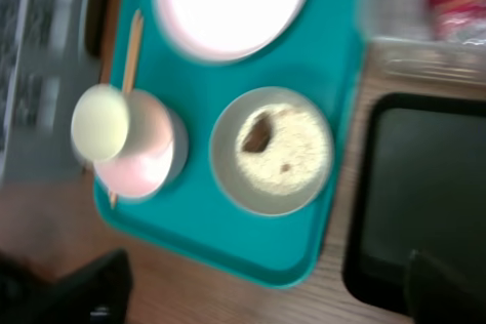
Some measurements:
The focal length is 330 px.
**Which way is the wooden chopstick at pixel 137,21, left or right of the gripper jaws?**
Left, I think.

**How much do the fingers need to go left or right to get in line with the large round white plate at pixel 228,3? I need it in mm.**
Around 47 mm left.

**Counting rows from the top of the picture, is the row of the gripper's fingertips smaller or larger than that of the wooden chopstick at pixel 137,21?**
The row number is larger for the gripper's fingertips.

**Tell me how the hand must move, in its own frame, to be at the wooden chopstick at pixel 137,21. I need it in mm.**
It's 167 mm left, 39 mm up and 371 mm forward in the gripper's frame.

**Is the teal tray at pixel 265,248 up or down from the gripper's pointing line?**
For pointing at the teal tray at pixel 265,248, the required vertical shift in the end effector's frame is down.

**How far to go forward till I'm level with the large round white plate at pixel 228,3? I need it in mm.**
Still 331 mm.

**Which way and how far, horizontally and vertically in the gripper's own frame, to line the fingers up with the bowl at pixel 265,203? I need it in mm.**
The alignment correction needed for the bowl at pixel 265,203 in gripper coordinates is 4 mm left and 124 mm down.

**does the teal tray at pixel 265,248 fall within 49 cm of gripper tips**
Yes

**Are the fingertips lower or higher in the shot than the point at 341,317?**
In the shot, the fingertips appear higher than the point at 341,317.

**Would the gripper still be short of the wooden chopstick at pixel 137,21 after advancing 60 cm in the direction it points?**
No

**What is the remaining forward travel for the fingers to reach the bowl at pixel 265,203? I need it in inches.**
8.3 in more.

